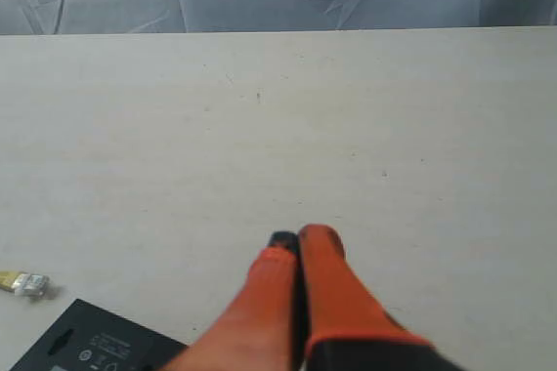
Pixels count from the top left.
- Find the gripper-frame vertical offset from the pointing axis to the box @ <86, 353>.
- Down by 0.134 metres
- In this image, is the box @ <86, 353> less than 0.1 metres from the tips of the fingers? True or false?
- False
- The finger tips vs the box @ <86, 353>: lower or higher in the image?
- Higher
